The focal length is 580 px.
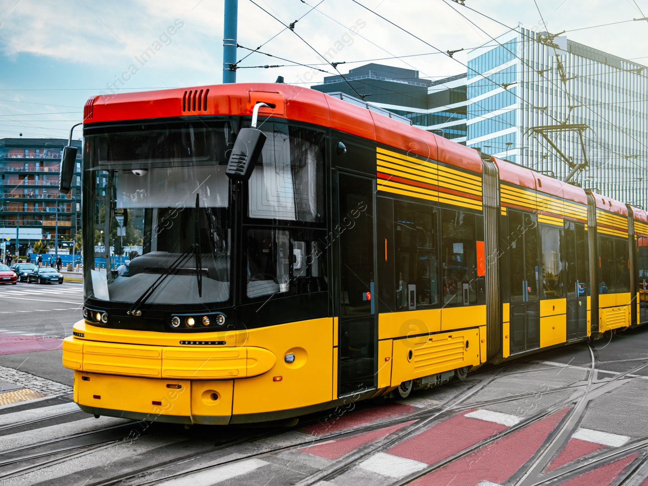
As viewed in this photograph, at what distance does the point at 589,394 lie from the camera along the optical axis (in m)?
7.95

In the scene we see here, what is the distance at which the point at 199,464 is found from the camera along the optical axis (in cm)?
475

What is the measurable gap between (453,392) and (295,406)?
10.9 ft

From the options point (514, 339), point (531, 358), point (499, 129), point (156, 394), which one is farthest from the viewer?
point (499, 129)

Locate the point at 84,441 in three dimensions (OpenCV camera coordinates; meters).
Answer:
(-2.21, 1.83, 5.38)

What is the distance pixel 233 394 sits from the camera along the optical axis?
5039mm

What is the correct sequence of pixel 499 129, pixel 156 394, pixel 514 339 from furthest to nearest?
pixel 499 129, pixel 514 339, pixel 156 394

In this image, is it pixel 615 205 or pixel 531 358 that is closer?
pixel 531 358

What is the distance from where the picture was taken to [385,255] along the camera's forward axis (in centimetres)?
660

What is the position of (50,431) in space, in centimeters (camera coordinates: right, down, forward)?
(-269, 186, 575)

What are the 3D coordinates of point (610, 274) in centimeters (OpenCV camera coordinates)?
(693, 75, 1411)

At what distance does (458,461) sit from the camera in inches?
198

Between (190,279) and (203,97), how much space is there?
5.44ft

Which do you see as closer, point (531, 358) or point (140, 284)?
point (140, 284)

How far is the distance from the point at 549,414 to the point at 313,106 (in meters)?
4.39

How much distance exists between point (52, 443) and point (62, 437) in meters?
0.22

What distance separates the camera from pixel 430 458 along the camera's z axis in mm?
5056

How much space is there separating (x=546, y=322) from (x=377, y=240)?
5.60 meters

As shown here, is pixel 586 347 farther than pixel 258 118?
Yes

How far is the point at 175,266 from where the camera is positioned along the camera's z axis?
512 cm

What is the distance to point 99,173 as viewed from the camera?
5494 mm

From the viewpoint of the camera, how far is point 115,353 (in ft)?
16.7

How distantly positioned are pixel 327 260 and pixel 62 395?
168 inches
